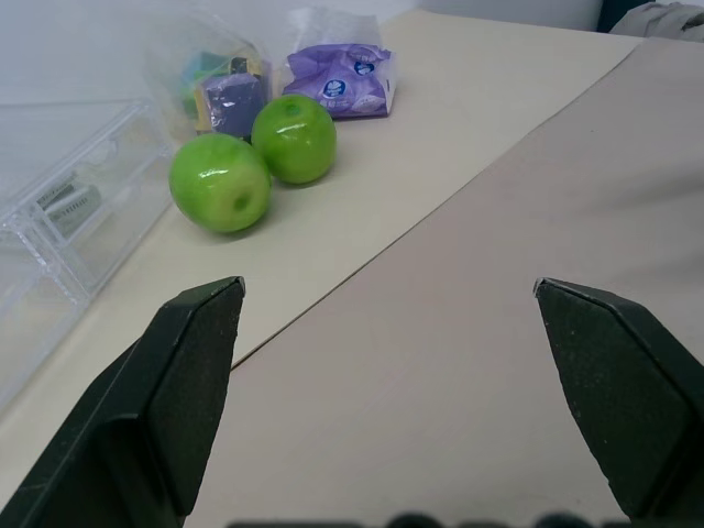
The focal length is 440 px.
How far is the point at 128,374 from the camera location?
0.063 m

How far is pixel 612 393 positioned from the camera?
0.075 m

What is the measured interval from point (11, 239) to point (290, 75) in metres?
0.324

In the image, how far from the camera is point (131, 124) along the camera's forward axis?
337 mm

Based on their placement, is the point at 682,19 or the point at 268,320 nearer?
the point at 268,320

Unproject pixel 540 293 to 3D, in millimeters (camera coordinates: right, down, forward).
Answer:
(44, 6, 102)

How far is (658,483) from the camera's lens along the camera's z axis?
0.065 metres

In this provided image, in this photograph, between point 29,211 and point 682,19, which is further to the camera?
point 682,19

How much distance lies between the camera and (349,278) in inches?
11.71

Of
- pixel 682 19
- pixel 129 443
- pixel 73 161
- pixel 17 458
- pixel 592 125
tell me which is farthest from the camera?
pixel 682 19

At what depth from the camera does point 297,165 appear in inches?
14.44

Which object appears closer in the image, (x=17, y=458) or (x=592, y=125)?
(x=17, y=458)

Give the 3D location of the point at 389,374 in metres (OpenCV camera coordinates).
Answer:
(0.021, 0.060, 0.238)

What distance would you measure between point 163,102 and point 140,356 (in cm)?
44.7

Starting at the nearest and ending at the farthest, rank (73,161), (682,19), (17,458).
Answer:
(17,458) → (73,161) → (682,19)

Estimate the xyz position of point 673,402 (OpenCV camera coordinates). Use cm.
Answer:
(4.7, 2.0, 6.2)

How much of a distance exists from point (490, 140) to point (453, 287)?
201 millimetres

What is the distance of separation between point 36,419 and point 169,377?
0.243m

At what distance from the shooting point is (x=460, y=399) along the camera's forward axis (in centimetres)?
21.7

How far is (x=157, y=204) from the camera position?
360 mm

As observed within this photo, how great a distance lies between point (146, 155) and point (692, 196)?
1.377 feet

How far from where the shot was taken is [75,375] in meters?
0.262

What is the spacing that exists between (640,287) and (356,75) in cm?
35.1
